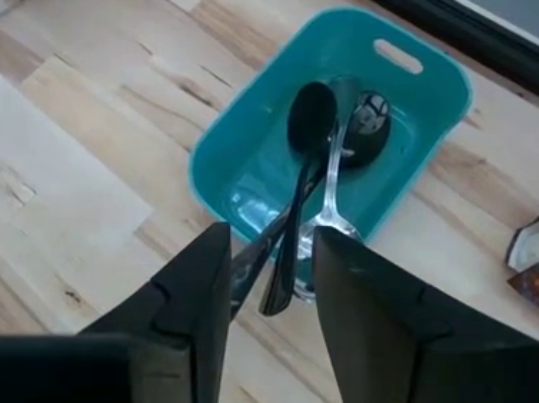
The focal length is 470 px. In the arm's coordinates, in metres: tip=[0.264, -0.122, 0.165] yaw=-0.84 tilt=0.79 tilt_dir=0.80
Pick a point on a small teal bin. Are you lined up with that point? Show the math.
Small teal bin: at (245, 167)
Going straight down, the gripper lands at: (272, 305)
Offset right in the picture ≈ -0.014 m
Offset up in the picture ≈ 0.095 m
Picture right, in the arm's axes = (cos(yaw), sin(yaw)) = (cos(-0.84), sin(-0.84)) = (0.667, -0.745)
Picture up, in the arm's axes = (-sin(yaw), cos(yaw)) = (0.745, 0.667)
Move = offset right × picture right + offset up × picture up = -0.014 × (0.667, -0.745) + 0.095 × (0.745, 0.667) = (0.061, 0.074) m
Target = tip + move = (0.264, -0.122) + (0.061, 0.074) = (0.325, -0.048) m
Length of the move = √(0.061² + 0.074²) = 0.096 m
Lined up (within 0.02 m)? 0.096 ≥ 0.02, so no
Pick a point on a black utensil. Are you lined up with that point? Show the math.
Black utensil: at (310, 119)
Going straight down, the gripper lands at: (272, 305)
Offset right in the picture ≈ 0.029 m
Offset up in the picture ≈ 0.122 m
Picture right, in the arm's axes = (cos(yaw), sin(yaw)) = (cos(-0.84), sin(-0.84)) = (0.667, -0.745)
Picture up, in the arm's axes = (-sin(yaw), cos(yaw)) = (0.745, 0.667)
Move = offset right × picture right + offset up × picture up = 0.029 × (0.667, -0.745) + 0.122 × (0.745, 0.667) = (0.110, 0.060) m
Target = tip + move = (0.264, -0.122) + (0.110, 0.060) = (0.374, -0.062) m
Length of the move = √(0.110² + 0.060²) = 0.125 m
Lined up (within 0.02 m)? 0.125 ≥ 0.02, so no
